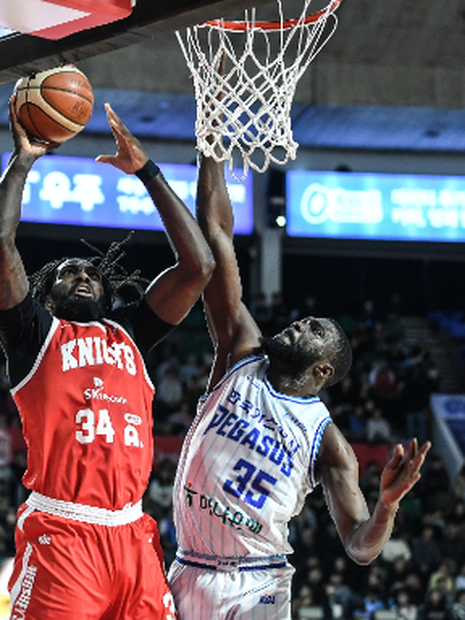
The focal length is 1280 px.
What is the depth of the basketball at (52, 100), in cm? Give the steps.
Edges: (12, 102), (93, 102)
Physical size: about 29.7 cm
Size in the image = 93 - 12 = 81 px
Distance = focal length * physical size / size in the image = 1280 * 29.7 / 81 = 469.3 cm
